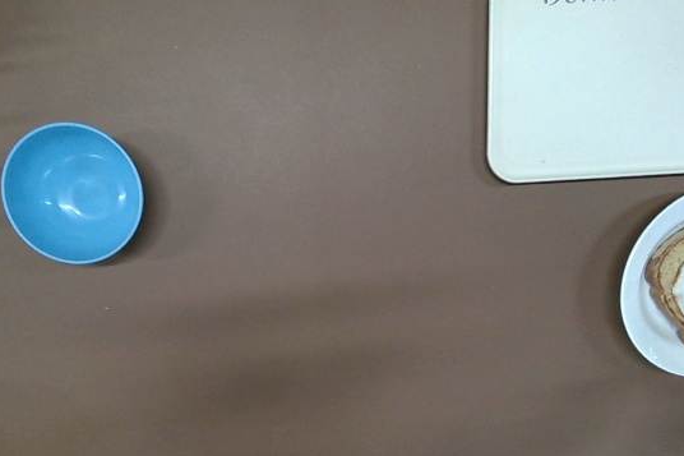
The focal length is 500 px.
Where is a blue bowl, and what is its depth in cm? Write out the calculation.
Pixel: (72, 184)
Edge pixels: (72, 123), (72, 263)
Size in pixels = 263 - 123 = 140 px
Actual size ≈ 13.7 cm
Distance from the camera = focal length · actual size / size in pixels = 500 · 13.7 / 140 = 48.9 cm
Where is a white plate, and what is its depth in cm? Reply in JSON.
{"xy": [650, 328], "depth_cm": 57.5}
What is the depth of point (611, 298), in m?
0.579
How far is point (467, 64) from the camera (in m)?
0.518
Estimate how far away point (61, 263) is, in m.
0.544
